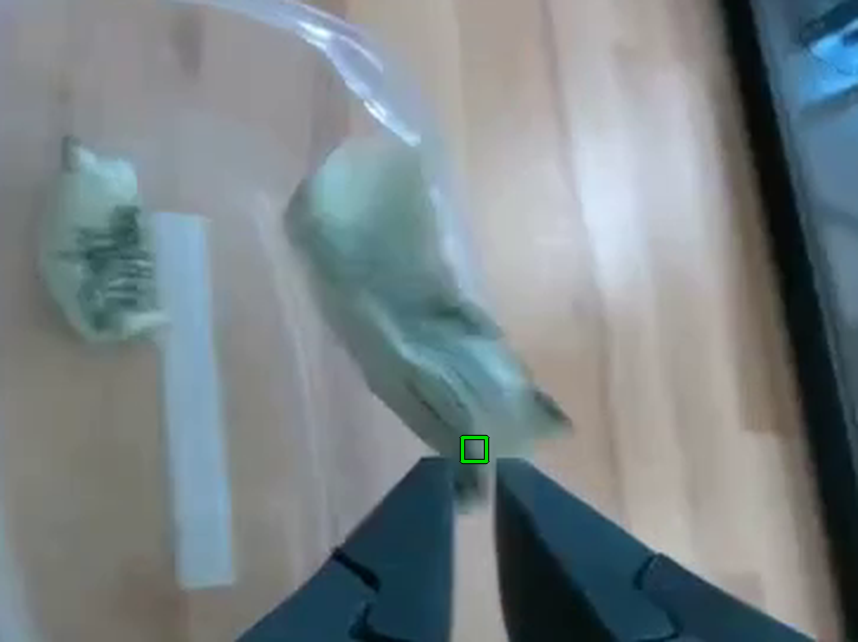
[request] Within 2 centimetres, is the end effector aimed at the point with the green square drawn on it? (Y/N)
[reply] Y.
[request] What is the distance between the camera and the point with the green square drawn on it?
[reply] 10.8 centimetres.
